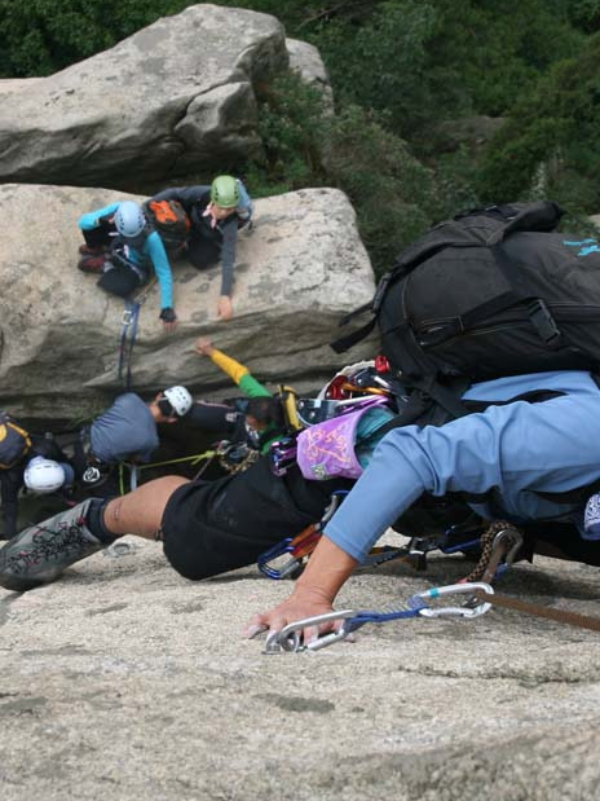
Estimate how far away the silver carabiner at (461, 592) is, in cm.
306.1
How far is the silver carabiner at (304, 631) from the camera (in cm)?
287.3
